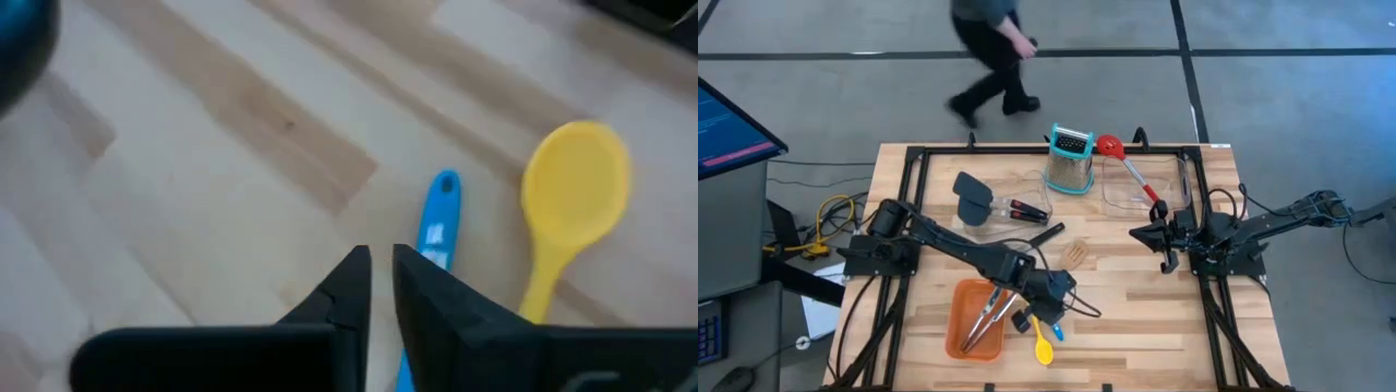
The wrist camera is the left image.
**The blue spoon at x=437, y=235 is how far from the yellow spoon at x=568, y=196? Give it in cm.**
6.4 cm

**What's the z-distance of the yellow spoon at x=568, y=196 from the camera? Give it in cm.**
16.6 cm

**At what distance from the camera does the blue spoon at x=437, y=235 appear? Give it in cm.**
17.1 cm

